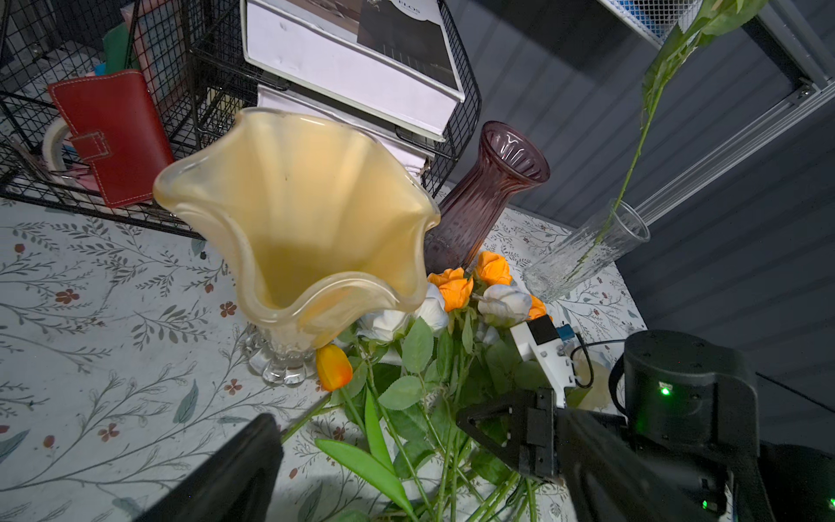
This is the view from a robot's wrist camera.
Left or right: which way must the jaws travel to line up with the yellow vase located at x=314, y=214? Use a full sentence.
Aligning the TCP with the yellow vase located at x=314, y=214 requires a shift to the left.
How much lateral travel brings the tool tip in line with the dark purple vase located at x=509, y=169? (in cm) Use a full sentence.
To be in line with the dark purple vase located at x=509, y=169, the fingertips should slide 10.0 centimeters to the right.
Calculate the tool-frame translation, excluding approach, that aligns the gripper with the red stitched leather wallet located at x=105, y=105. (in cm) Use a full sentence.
To line the gripper up with the red stitched leather wallet located at x=105, y=105 in its own frame, it should move 28.2 centimeters to the left and 8.6 centimeters up.
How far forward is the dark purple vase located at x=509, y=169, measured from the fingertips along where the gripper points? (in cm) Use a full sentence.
To be level with the dark purple vase located at x=509, y=169, the gripper must still advance 26.3 centimeters.
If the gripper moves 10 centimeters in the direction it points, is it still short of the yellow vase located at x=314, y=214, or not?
Yep
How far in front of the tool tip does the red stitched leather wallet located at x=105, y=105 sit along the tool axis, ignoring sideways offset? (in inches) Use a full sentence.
The remaining forward travel before the fingers are even with the red stitched leather wallet located at x=105, y=105 is 9.2 inches.
